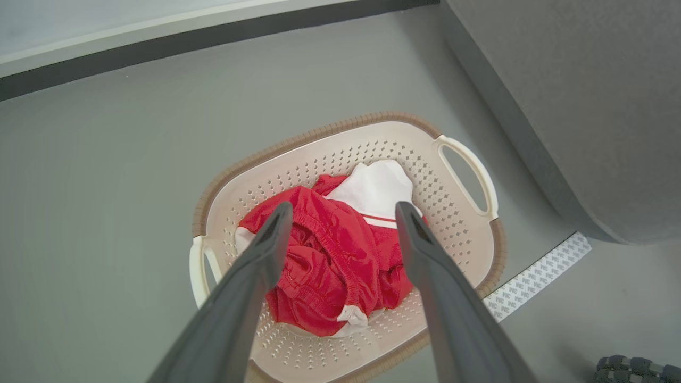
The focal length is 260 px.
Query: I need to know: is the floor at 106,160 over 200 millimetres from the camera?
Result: Yes.
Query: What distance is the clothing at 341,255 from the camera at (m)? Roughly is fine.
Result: ~0.32 metres.
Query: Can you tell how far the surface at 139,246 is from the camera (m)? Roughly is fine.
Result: ~0.37 metres.
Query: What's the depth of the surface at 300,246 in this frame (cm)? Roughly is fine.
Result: ~30 centimetres.
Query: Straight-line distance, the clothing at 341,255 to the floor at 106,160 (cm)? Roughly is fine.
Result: ~41 centimetres.
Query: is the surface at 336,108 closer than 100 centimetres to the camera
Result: Yes.
